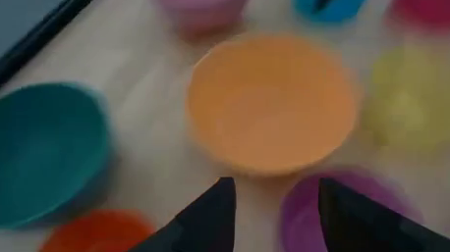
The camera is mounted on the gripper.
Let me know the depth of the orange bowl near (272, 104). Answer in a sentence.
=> The picture puts the orange bowl near (272, 104) at a depth of 37.9 centimetres.
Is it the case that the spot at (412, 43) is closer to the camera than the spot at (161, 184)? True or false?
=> false
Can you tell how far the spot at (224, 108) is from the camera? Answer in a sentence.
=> Along the camera's viewing axis, the spot at (224, 108) is 37.4 centimetres out.
